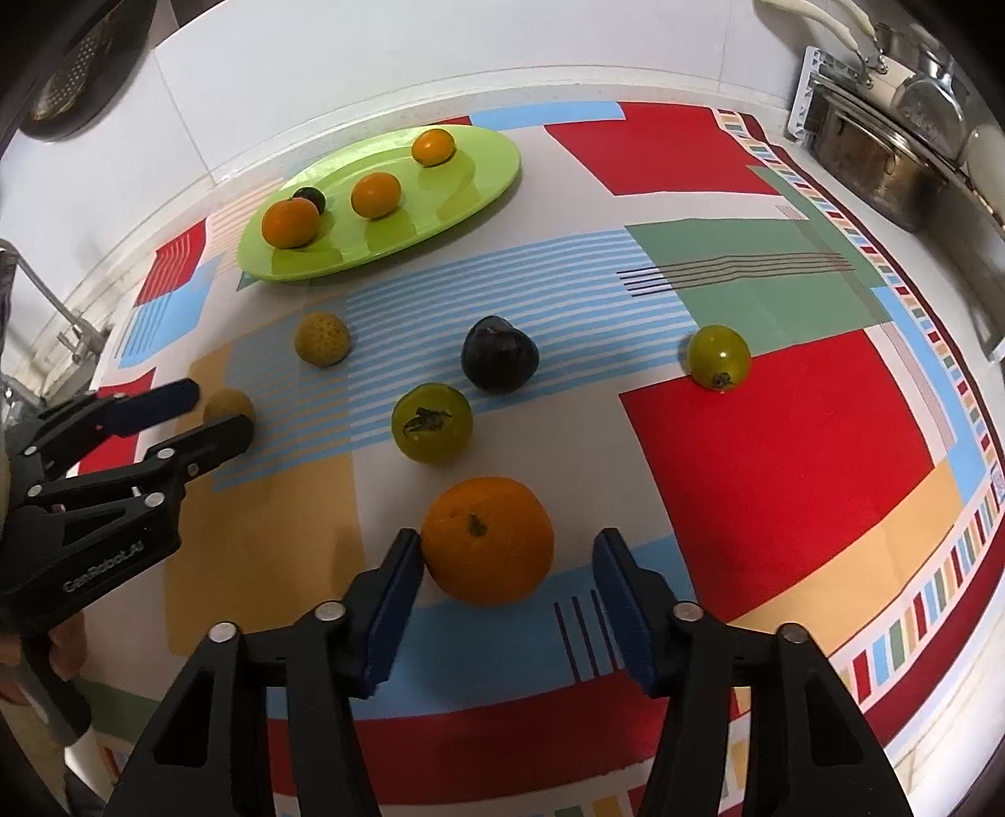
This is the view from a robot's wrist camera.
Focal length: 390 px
From the camera's view, to catch the dark plum @ x=500, y=354 before it topples sideways into the small green fruit @ x=718, y=357, put the support on its right or left side?
right
From the camera's view, a person staring at the dark plum @ x=500, y=354 hears 'look at the small green fruit @ x=718, y=357'. Which way do they turn, left or right?
right
